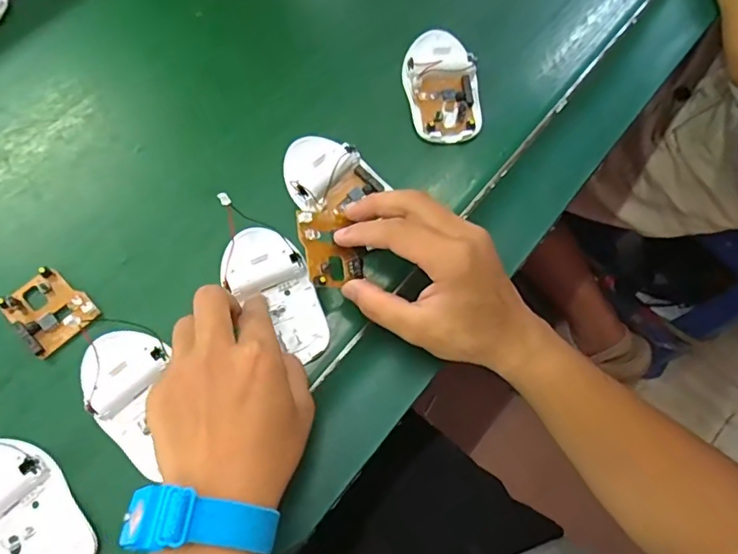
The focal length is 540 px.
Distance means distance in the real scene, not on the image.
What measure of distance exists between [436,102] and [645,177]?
0.44 meters

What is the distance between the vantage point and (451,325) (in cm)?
31.5

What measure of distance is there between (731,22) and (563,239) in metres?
0.49

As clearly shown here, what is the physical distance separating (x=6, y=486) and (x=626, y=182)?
0.75 m

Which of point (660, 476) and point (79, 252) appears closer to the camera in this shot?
point (660, 476)

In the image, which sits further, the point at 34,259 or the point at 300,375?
the point at 34,259

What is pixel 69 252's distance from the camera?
37.1cm

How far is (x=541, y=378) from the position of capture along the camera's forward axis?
33.4 cm

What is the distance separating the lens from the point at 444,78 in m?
0.42

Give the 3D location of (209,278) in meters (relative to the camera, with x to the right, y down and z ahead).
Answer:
(-0.108, 0.001, 0.365)

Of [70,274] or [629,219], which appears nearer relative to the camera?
[70,274]

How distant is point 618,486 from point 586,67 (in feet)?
1.10

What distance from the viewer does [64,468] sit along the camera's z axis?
0.32 m

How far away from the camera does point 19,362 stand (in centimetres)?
34.4

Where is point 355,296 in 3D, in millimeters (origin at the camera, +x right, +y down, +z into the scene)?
(-8, 12, 334)

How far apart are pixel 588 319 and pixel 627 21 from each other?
628 mm

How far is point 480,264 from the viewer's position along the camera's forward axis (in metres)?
0.31

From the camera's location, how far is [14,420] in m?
0.34

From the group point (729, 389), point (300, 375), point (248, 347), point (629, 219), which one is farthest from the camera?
point (729, 389)

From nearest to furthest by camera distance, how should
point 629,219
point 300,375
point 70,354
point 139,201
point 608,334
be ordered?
point 300,375, point 70,354, point 139,201, point 629,219, point 608,334

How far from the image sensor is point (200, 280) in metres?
0.36

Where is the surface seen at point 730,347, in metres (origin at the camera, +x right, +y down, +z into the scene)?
(0.809, 0.157, 1.204)

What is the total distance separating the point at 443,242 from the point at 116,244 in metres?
0.23
